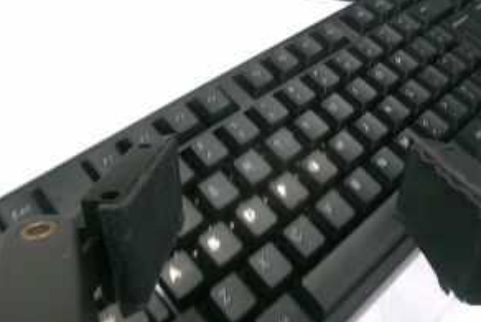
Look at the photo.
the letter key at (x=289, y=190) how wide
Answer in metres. The physical width of the letter key at (x=289, y=190) comes out to 0.013 metres.
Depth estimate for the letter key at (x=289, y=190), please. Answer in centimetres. The camera sees the letter key at (x=289, y=190) at a depth of 15.5 centimetres.
